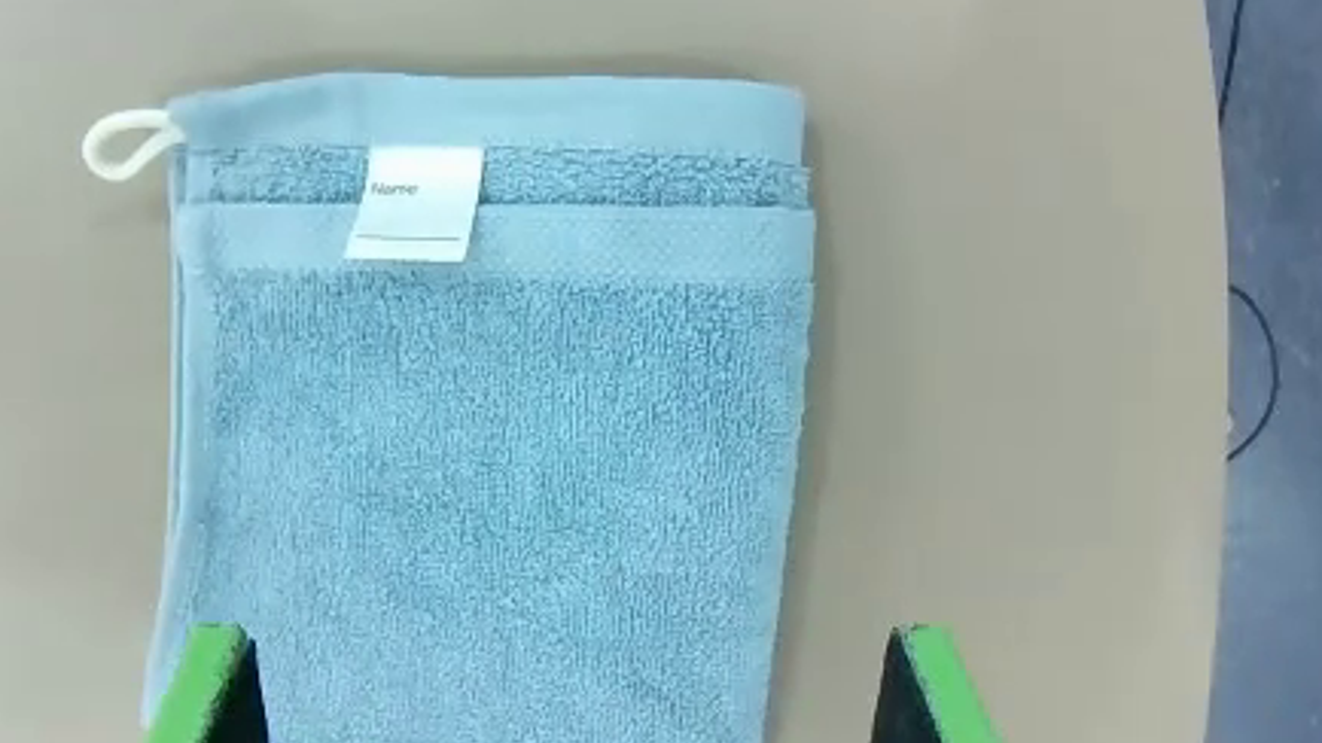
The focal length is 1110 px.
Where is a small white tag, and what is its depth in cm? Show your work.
Pixel: (424, 190)
Edge pixels: (360, 204), (476, 204)
Span in the image = 476 − 360 = 116 px
Physical span ≈ 3.0 cm
Depth = focal length × physical span ÷ span in the image = 1110 × 3.0 ÷ 116 = 28.7 cm
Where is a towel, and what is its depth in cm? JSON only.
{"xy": [485, 488], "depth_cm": 27.2}
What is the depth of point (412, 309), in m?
0.273
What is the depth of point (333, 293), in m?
0.277
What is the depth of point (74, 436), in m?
0.315
